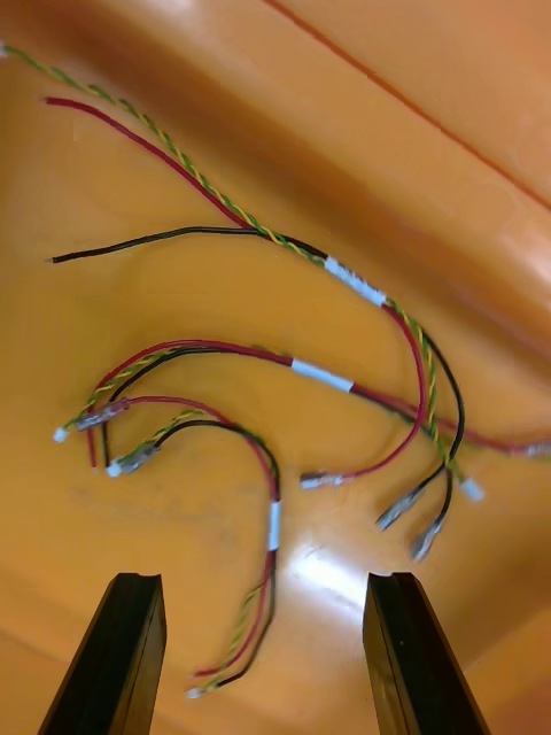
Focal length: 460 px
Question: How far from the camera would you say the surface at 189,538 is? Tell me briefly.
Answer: I'd say 20.1 cm.

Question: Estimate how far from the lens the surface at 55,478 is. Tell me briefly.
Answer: About 19.7 cm from the camera.

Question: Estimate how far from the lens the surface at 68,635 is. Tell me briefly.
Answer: The depth is 23.2 cm.

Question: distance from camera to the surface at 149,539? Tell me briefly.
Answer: It's about 20.3 cm away.

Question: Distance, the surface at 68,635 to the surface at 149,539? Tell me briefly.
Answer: Estimated: 8.4 cm.

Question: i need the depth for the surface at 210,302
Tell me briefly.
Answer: The depth is 16.2 cm.

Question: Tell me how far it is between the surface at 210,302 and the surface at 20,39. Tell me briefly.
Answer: About 9.9 cm, straight-line.

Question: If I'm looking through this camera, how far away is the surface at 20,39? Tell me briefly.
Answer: I'd estimate 13.8 cm.

